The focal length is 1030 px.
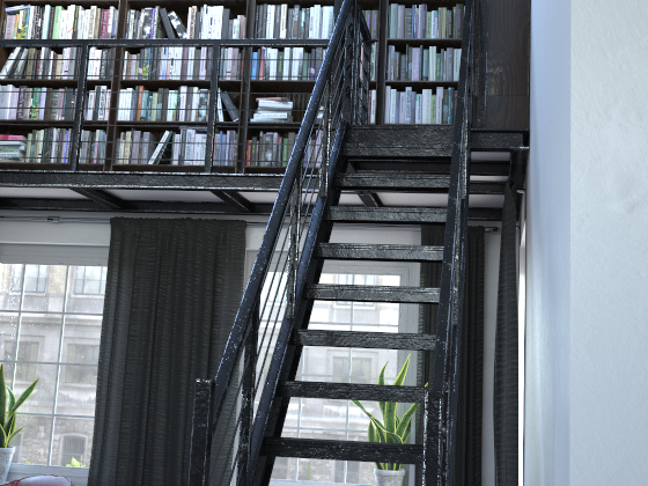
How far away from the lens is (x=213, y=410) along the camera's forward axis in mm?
2559

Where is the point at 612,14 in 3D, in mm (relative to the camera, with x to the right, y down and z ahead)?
(589, -466, 2053)

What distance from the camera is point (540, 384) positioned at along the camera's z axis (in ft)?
10.4

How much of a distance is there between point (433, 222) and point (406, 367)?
2.21m

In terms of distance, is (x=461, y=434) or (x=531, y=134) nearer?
(x=531, y=134)

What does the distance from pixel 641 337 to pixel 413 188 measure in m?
2.51

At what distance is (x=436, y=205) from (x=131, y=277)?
2086 mm

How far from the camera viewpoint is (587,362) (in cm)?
197

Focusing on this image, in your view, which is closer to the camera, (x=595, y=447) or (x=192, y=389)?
(x=595, y=447)

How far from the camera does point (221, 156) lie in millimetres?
6720

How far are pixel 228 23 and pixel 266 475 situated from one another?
4241 mm

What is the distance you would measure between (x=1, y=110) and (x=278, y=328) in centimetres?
241

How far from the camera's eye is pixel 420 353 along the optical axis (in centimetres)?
650

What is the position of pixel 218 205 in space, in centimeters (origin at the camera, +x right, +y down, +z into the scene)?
(-71, -25, 690)

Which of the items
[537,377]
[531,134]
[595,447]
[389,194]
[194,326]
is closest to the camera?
[595,447]

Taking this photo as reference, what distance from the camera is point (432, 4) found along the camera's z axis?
6.72 meters

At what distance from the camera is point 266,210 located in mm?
6845

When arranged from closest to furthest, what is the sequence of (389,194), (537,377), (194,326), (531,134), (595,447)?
(595,447)
(537,377)
(531,134)
(389,194)
(194,326)

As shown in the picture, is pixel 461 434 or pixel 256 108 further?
pixel 256 108

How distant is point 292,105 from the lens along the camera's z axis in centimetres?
673

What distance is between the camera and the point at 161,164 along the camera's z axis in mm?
6756

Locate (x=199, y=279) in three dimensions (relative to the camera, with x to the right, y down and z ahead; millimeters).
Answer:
(-819, 237, 6814)

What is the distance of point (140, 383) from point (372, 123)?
2.27 meters
